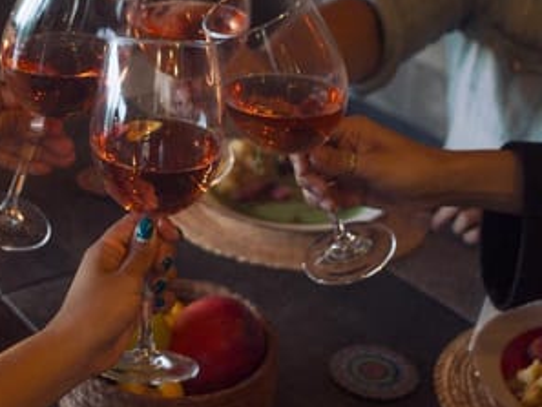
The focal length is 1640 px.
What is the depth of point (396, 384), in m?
1.59
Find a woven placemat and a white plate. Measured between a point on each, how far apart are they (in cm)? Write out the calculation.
Woven placemat: at (274, 238), depth ≈ 182.1 cm
White plate: at (292, 216), depth ≈ 189.1 cm
Difference in the image plane ≈ 3.5 cm
Depth difference = 189.1 - 182.1 = 7.0 cm
Distance = sqrt(difference in the image plane^2 + depth difference^2) = sqrt(3.5^2 + 7.0^2) = 7.8 cm
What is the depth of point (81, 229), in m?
1.86
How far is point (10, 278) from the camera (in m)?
1.75
